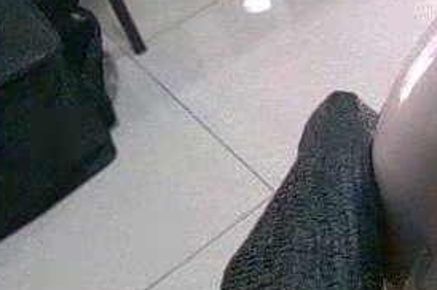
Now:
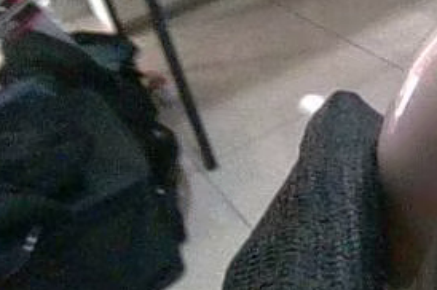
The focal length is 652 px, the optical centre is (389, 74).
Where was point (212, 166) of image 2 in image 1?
[141, 49]
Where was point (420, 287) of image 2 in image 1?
on the gripper
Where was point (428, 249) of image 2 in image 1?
on the gripper
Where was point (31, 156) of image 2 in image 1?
out of view
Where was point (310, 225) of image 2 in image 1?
on the gripper
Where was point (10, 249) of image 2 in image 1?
out of view
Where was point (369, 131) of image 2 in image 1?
on the gripper
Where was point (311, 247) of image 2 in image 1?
on the gripper
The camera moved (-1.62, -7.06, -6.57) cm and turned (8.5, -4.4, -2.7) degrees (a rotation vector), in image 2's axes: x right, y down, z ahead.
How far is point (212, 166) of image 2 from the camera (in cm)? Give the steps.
In image 1: (141, 49)
Lens distortion: small
Corrected for the turn = (141, 49) rotated by (-8.5, 4.4, 2.7) degrees = (195, 135)
Shift in y = 135 - 166 = -31 px
Pixels from centre = 135 - 74 = 61 px
Depth = (focal length · move down - pixels from centre · move ahead) / shift = (652 · (-7.06) - 61 · (-6.57)) / (-31) = (-4603.12 - (-400.77)) / (-31) = -4202.35 / (-31) = 135.6 cm
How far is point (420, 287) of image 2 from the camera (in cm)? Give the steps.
In image 1: it moves with the camera, so can't triangulate
Estimated depth ≈ 8.0 cm
